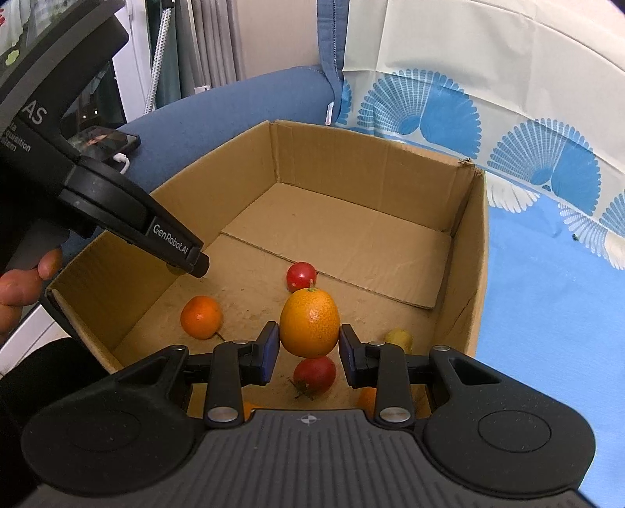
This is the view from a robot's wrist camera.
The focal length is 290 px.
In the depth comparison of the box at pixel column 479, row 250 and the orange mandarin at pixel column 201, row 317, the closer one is the box.
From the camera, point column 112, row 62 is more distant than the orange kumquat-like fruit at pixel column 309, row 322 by fifty-four centimetres.
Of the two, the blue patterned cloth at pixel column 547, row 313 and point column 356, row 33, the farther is point column 356, row 33.
